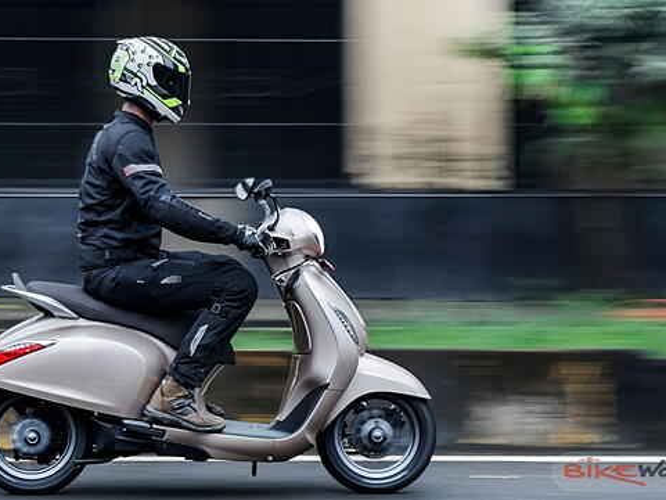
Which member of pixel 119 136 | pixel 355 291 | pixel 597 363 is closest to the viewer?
pixel 119 136

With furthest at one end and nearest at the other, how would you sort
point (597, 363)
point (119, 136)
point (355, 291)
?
1. point (355, 291)
2. point (597, 363)
3. point (119, 136)

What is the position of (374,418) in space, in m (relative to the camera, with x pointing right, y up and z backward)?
(0.18, -0.75, -7.03)

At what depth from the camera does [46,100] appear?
1067 centimetres

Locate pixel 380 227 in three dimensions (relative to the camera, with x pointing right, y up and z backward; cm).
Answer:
(31, 15, -1053)

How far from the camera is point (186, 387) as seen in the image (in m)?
6.80

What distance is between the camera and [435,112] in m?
10.6

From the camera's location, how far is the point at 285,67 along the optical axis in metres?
10.7

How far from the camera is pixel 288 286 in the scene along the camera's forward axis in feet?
22.8

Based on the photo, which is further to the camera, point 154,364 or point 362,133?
point 362,133

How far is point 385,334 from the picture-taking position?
30.1 ft

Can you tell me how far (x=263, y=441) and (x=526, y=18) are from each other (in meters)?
4.09

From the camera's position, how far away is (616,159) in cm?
1035

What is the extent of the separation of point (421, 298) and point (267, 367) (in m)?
2.25

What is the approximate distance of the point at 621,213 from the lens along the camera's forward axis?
10536mm

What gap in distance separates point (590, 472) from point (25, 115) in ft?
16.2

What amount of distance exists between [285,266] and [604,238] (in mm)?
4096

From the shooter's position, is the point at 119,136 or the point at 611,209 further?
the point at 611,209

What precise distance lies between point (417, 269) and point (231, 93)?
5.72 ft

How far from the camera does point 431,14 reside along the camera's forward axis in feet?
34.9

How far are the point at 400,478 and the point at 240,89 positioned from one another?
4.36 meters

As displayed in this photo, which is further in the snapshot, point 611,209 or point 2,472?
point 611,209

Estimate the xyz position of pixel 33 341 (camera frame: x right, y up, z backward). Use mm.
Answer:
(-1295, -396, -6802)
